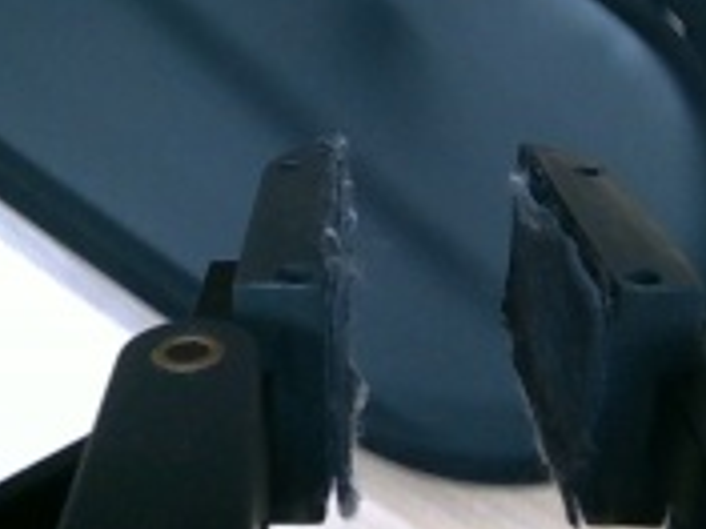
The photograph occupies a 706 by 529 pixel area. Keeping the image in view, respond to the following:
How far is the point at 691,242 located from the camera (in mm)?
251

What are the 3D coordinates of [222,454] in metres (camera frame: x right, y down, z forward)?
(-0.009, 0.013, 0.061)

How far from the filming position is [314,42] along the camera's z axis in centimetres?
25.1

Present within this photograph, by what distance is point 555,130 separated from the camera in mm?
251

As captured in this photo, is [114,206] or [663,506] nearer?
[663,506]

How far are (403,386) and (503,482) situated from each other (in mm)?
38

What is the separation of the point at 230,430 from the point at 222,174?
0.635 ft

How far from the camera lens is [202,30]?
25.1cm

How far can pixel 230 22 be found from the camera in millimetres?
251

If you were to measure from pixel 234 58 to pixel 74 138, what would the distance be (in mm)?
52

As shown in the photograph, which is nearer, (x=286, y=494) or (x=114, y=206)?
(x=286, y=494)

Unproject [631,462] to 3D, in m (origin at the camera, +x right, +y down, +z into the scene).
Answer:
(0.025, 0.018, 0.081)

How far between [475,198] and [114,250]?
0.104 meters

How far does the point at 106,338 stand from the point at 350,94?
0.326 feet

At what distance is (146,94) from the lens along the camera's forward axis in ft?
0.824

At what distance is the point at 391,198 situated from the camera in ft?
0.823

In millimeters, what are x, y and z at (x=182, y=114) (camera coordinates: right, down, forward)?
(-50, -44, 251)

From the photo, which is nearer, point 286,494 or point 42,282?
point 286,494

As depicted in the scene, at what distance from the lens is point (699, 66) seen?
247 millimetres

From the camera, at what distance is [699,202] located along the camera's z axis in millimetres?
251

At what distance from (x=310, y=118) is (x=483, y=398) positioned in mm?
94
